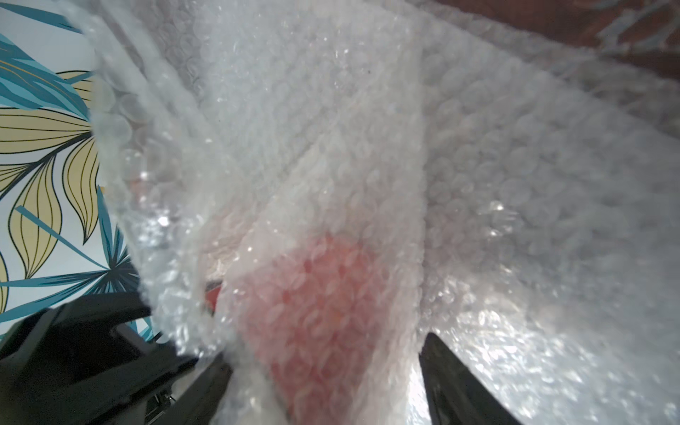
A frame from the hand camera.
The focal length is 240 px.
Relative to the claw's center line in the wrist camera, how far up or down is the bubble wrap at pixel 551,297 (metres)? -> Up 0.015m
How much further along its pointing direction must the tool tip go to reach the level of the bubble wrap at pixel 551,297 (metres)? -> About 0.009m
The bubble wrap at pixel 551,297, left or right of the fingertips, and how much (metres)? -> Right 0.087m
